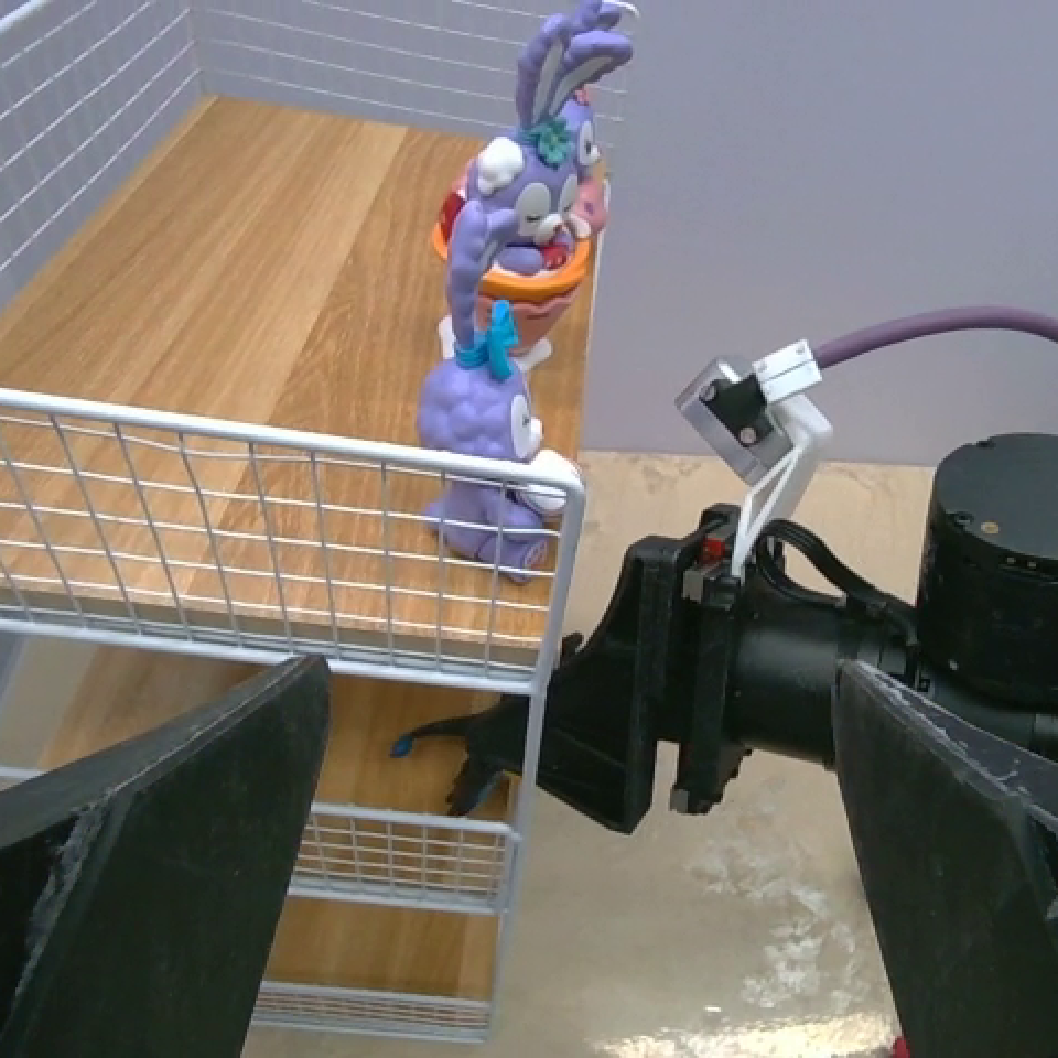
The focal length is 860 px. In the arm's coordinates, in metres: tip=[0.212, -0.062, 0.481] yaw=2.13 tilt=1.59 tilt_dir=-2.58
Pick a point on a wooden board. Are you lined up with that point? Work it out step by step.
Wooden board: at (254, 281)
Going straight down, the gripper lands at: (544, 818)
Error right in the picture ≈ -0.114 m
Error up in the picture ≈ 0.192 m
Picture right, in the arm's axes = (cos(yaw), sin(yaw)) = (cos(2.13), sin(2.13)) = (-0.531, 0.848)
Picture up, in the arm's axes = (-sin(yaw), cos(yaw)) = (-0.848, -0.531)
Move = error right × picture right + error up × picture up = -0.114 × (-0.531, 0.848) + 0.192 × (-0.848, -0.531) = (-0.102, -0.199) m
New position = tip + move = (0.212, -0.062) + (-0.102, -0.199) = (0.110, -0.261) m
Length of the move = √((-0.102)² + (-0.199)²) = 0.224 m
Lined up (within 0.02 m)? 0.224 ≥ 0.02, so no
